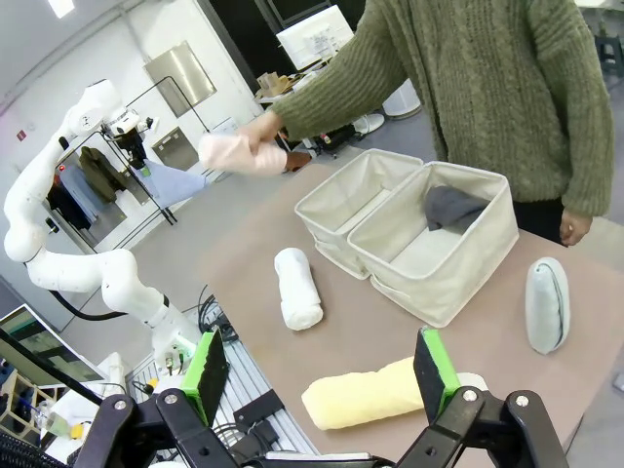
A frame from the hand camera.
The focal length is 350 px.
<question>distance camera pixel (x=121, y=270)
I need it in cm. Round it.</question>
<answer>88 centimetres</answer>
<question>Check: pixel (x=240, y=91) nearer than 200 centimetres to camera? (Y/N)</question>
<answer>N</answer>
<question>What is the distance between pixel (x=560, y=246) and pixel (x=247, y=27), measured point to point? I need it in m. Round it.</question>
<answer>4.48 metres</answer>
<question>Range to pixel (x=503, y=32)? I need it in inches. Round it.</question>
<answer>19 inches</answer>
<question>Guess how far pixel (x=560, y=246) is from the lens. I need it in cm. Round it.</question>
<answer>59 centimetres</answer>
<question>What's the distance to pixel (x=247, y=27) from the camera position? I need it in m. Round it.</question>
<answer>3.88 metres</answer>
